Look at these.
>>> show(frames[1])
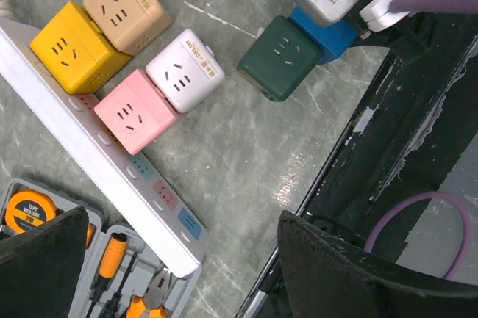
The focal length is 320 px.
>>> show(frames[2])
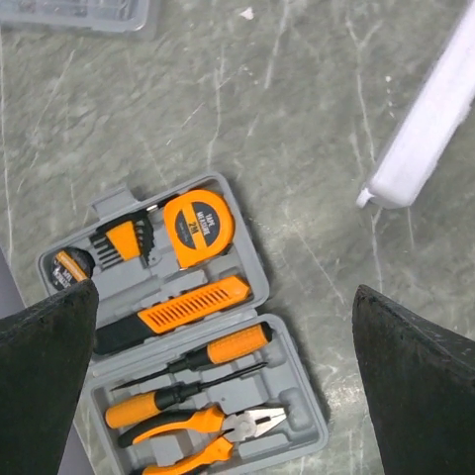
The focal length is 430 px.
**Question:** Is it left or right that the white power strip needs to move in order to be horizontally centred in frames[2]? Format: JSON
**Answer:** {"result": "left"}

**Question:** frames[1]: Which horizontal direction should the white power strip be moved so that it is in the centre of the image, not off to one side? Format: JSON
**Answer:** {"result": "right"}

